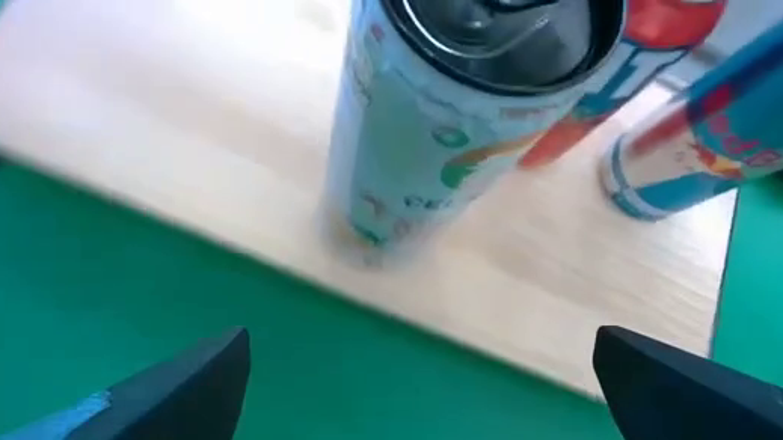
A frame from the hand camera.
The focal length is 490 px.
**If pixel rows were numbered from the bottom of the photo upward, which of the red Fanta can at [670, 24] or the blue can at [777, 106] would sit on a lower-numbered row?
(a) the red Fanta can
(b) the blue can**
b

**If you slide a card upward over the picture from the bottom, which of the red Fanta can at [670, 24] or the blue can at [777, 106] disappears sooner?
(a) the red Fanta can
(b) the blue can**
b

